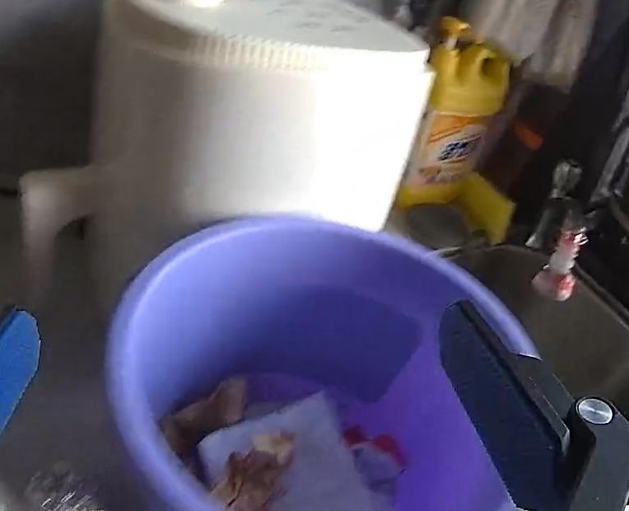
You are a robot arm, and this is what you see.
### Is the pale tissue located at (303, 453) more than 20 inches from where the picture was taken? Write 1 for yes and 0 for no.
0

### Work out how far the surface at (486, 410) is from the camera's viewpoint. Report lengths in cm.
Roughly 9.4 centimeters.

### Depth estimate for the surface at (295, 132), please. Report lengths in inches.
Maybe 9.9 inches.

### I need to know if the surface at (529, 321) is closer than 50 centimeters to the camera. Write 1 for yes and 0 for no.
0

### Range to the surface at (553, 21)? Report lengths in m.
I'd estimate 0.561 meters.

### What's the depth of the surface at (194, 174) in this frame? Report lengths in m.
It's about 0.252 meters away.

